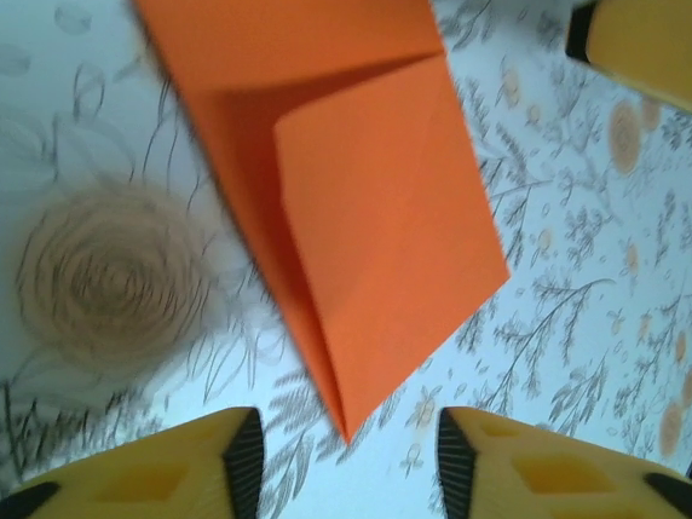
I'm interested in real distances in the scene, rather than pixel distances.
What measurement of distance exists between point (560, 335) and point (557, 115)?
0.102 metres

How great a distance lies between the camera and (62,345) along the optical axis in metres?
0.097

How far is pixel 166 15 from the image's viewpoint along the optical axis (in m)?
0.106

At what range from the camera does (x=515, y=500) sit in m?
0.059

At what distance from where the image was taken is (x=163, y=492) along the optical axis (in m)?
0.071

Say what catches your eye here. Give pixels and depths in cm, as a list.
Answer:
- paper (350,183): 13.2 cm

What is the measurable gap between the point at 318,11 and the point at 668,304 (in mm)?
295

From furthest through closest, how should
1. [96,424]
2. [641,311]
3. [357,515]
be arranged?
1. [641,311]
2. [357,515]
3. [96,424]

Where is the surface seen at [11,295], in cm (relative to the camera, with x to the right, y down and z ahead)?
(-6.6, 0.7, 9.1)

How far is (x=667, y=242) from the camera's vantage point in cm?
30.0

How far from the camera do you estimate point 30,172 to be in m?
0.092

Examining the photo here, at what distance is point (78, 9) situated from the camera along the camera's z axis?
3.76 inches

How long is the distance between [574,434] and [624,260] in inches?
3.94

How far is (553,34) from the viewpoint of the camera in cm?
20.7

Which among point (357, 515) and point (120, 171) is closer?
point (120, 171)

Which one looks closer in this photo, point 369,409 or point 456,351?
point 369,409

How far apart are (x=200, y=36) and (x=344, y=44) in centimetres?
4.3

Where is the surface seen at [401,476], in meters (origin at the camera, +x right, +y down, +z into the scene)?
(0.019, 0.074, 0.161)
